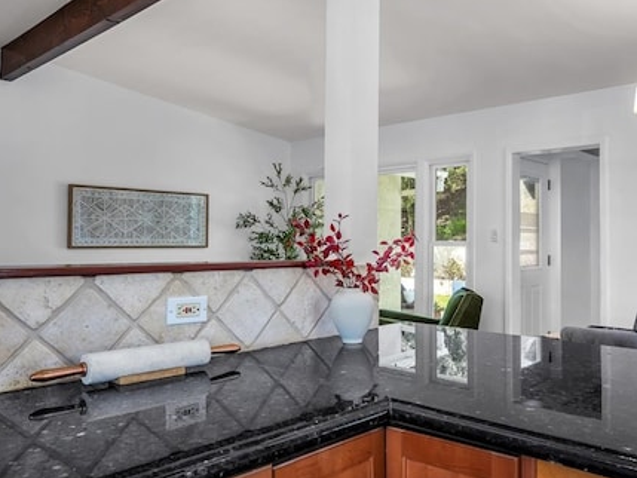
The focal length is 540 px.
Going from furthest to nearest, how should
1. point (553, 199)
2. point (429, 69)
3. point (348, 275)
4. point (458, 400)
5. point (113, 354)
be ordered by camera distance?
point (553, 199), point (429, 69), point (348, 275), point (113, 354), point (458, 400)

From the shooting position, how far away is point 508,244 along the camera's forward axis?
14.5ft

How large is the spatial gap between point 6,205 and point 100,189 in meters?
0.71

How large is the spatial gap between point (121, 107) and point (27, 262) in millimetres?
1585

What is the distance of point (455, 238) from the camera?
4929 mm

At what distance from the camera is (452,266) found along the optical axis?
494 centimetres

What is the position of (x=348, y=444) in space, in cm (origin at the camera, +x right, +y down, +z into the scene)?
(5, 36, 96)

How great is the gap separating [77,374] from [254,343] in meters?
0.49

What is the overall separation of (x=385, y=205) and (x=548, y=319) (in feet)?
6.41

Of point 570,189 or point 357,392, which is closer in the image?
point 357,392

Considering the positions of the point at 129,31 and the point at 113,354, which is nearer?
the point at 113,354

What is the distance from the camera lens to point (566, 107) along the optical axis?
405 centimetres

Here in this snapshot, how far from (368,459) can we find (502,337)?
0.82m

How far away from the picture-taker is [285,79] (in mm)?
4494

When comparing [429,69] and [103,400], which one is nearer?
[103,400]

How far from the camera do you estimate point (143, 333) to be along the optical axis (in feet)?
4.44

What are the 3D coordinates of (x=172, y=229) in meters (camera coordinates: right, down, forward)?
(-1.41, -0.10, 5.51)

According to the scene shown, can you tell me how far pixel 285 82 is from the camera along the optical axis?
15.0 ft

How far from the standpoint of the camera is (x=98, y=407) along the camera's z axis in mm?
1027

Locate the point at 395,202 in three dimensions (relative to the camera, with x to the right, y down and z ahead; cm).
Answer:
(80, -37, 548)

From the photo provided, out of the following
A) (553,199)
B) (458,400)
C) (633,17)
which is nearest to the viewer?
(458,400)

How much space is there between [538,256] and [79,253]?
13.5 feet

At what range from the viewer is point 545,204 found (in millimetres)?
4976
